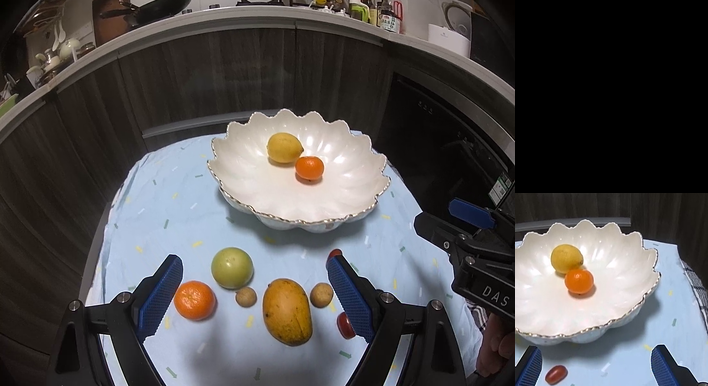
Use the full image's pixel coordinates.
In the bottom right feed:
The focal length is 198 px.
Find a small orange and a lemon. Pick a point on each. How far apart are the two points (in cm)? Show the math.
Small orange: pixel (580, 282), depth ≈ 30.7 cm
Lemon: pixel (566, 258), depth ≈ 33.5 cm
Difference in the image plane ≈ 5.2 cm
Depth difference = 33.5 − 30.7 = 2.8 cm
Straight-line distance = √(difference in the image plane² + depth difference²) = √(5.2² + 2.8²) = 5.9 cm
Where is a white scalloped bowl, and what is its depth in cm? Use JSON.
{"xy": [516, 290], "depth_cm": 33.7}
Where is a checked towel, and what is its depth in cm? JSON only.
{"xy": [699, 290], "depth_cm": 32.5}
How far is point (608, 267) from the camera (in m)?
0.375
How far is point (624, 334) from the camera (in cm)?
27.5
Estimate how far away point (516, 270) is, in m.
0.356
